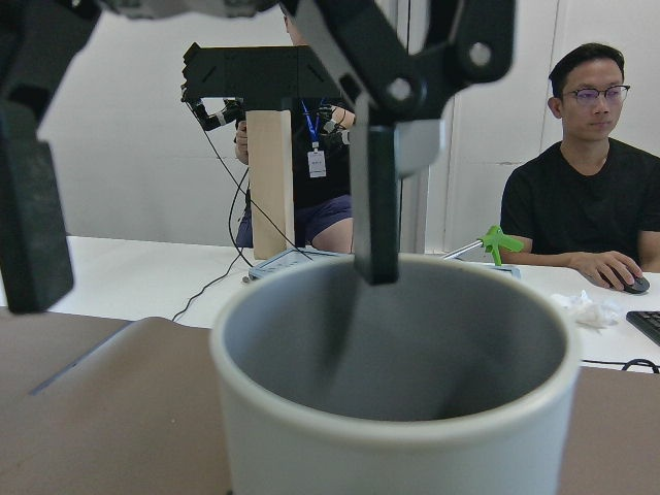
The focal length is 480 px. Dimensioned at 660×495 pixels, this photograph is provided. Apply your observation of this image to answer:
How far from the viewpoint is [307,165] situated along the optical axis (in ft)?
5.150

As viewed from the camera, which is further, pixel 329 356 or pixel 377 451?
pixel 329 356

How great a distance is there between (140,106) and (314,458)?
2807 millimetres

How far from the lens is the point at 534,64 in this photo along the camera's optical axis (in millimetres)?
2185

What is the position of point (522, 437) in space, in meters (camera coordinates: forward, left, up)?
(0.086, -0.034, -0.035)

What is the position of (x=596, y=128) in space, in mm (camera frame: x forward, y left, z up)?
(1274, -709, 315)

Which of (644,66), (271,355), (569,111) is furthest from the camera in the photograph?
(644,66)

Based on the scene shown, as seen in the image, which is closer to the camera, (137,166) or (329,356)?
(329,356)

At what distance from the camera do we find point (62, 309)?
0.981 metres

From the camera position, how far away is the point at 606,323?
0.907 m

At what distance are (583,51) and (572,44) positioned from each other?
1029 millimetres

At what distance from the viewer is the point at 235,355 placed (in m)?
0.119

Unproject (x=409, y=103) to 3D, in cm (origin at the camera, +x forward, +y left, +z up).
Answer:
(11.0, -1.8, 3.3)

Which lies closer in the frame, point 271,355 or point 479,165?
point 271,355

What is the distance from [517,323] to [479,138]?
235.7 cm

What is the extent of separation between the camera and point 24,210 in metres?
0.115

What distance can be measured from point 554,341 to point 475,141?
236.9 centimetres

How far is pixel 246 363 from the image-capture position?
124 mm

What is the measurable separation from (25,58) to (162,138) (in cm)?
270.3

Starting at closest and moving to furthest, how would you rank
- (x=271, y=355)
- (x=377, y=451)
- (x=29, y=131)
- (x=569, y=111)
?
(x=377, y=451), (x=29, y=131), (x=271, y=355), (x=569, y=111)

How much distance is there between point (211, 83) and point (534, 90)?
1643 mm

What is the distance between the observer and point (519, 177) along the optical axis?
4.753 feet

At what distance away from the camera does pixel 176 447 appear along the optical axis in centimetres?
45.4
